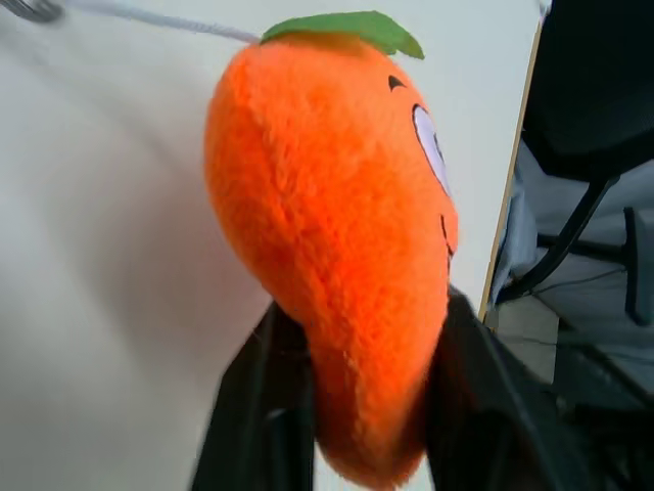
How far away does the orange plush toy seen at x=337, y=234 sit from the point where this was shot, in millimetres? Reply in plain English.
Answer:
The orange plush toy seen at x=337, y=234 sits 59 mm from the camera.
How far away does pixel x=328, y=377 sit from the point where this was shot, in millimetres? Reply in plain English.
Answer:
Pixel x=328, y=377 sits 61 mm from the camera.
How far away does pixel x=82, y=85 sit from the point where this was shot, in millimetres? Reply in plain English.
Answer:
Pixel x=82, y=85 sits 131 mm from the camera.
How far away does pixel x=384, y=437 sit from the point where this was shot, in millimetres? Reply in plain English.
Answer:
Pixel x=384, y=437 sits 62 mm from the camera.
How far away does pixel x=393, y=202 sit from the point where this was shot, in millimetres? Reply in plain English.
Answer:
Pixel x=393, y=202 sits 63 mm from the camera.
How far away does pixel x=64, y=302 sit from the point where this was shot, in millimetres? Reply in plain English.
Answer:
Pixel x=64, y=302 sits 121 mm from the camera.
